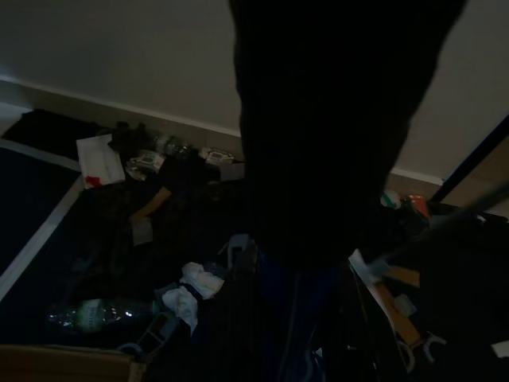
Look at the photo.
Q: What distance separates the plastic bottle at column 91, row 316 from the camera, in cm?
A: approximately 59.9 centimetres
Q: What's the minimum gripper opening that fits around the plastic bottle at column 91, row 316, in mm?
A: approximately 54 millimetres
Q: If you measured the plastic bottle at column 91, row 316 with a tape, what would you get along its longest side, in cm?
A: approximately 20.0 centimetres
